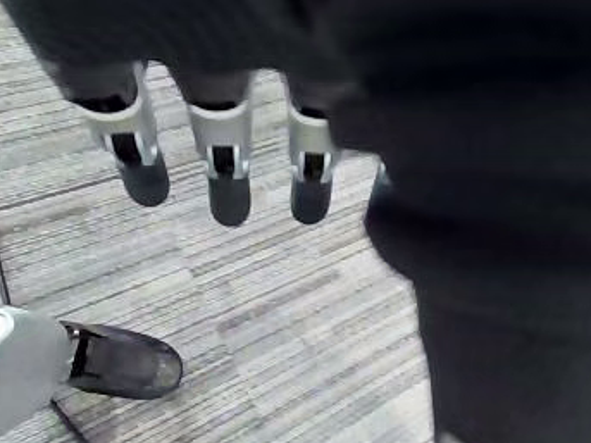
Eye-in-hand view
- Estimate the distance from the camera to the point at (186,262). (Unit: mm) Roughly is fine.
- around 572 mm
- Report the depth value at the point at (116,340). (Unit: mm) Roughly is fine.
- around 483 mm
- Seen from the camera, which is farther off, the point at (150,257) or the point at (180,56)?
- the point at (150,257)
